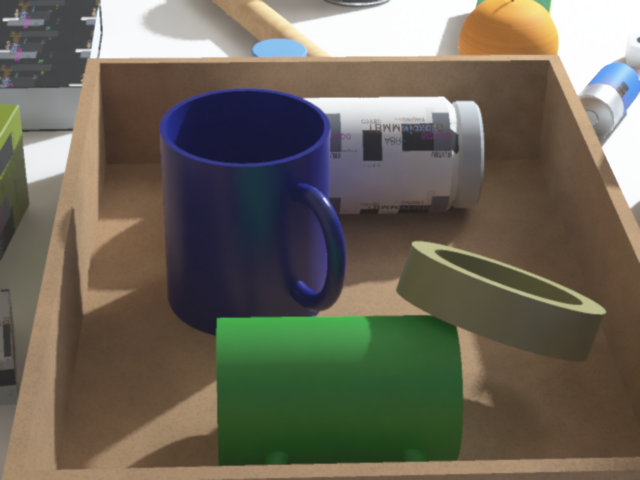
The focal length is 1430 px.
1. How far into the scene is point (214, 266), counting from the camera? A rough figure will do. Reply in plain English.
Estimated at 751 millimetres.
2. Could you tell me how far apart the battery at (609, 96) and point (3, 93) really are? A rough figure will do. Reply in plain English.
About 408 millimetres, straight-line.
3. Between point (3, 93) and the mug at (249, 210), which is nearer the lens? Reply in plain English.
The mug at (249, 210) is nearer the lens.
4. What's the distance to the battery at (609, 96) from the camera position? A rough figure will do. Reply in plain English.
The depth is 970 millimetres.
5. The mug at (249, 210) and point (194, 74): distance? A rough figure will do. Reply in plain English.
Around 201 millimetres, point to point.
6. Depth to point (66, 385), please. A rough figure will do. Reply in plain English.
It's roughly 713 millimetres from the lens.
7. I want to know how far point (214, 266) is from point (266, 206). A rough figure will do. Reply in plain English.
The distance is about 46 millimetres.
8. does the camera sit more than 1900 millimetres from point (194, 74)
no
